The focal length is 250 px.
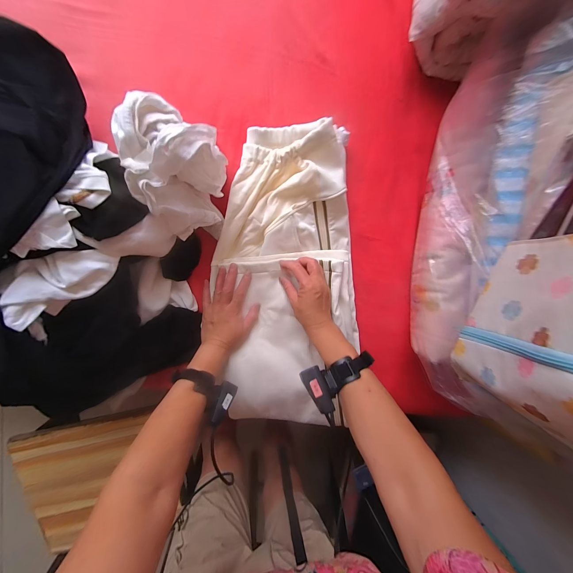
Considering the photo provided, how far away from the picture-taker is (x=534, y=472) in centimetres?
64.9

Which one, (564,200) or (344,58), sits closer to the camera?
(564,200)

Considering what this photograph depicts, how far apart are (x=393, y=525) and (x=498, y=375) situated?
20.5cm

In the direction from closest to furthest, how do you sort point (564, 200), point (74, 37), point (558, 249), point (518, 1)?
point (558, 249) < point (564, 200) < point (518, 1) < point (74, 37)

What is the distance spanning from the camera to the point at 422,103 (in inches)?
18.98

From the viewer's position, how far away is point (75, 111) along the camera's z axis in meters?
0.332

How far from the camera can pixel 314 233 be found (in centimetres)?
47.4

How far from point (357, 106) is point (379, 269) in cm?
32.3

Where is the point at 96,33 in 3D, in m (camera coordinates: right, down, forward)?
(-0.313, -0.417, 0.406)

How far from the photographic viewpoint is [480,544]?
23.2 cm

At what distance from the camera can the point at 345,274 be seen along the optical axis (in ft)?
1.553

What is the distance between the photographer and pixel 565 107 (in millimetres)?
296

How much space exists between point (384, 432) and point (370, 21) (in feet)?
2.150

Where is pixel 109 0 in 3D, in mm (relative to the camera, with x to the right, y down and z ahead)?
(-292, -472, 407)

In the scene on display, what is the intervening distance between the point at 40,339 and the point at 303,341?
40.4cm

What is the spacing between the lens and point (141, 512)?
0.792 feet

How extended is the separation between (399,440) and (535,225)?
0.321 metres

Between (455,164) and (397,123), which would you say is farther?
(397,123)

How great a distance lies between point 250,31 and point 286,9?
0.073m

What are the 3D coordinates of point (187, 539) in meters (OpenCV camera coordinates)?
(-0.189, 0.483, 0.470)

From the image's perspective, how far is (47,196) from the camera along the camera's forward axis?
0.977ft

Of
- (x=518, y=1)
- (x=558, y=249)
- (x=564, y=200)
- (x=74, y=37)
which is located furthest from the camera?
(x=74, y=37)

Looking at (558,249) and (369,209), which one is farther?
(369,209)
